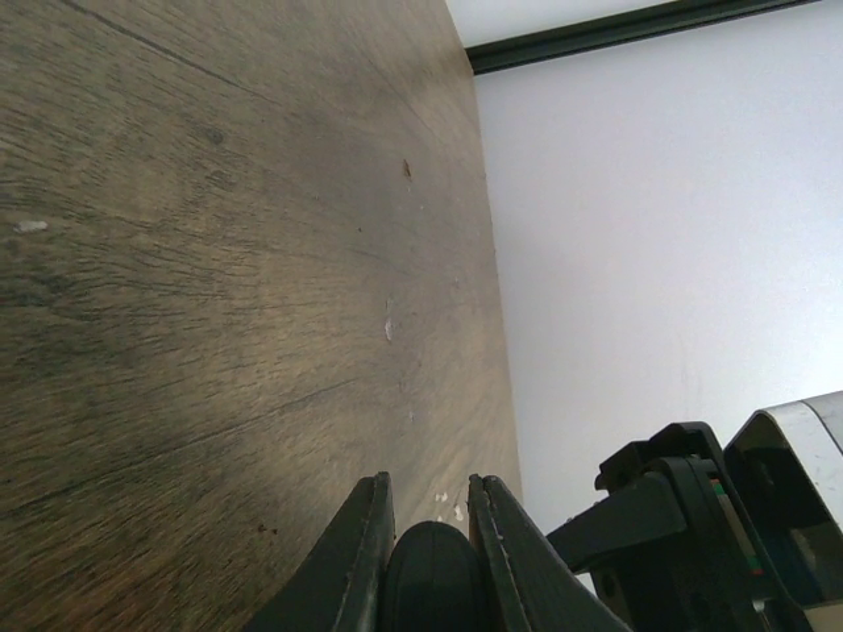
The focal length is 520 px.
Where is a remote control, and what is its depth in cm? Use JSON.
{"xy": [428, 586], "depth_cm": 6.0}
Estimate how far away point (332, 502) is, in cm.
14.6
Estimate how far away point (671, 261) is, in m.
0.69
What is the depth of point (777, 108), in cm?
65.5
